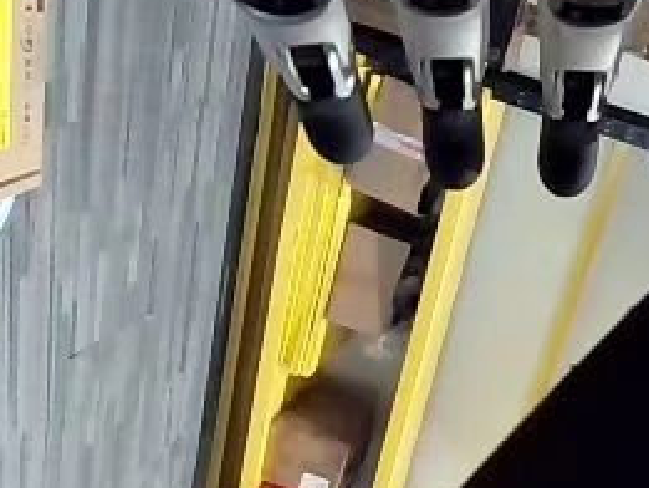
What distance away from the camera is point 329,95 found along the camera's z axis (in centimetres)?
20.1

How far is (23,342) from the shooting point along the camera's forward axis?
4.538ft

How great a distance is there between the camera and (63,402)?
5.051 ft

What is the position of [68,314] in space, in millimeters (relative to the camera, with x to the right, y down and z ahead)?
(-429, 133, 1477)

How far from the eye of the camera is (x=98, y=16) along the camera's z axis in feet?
4.460

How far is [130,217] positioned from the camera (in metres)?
1.590

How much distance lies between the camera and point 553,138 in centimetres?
22.6

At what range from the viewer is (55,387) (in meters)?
1.502

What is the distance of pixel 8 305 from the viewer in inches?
52.27

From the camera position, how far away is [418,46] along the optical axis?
8.12 inches
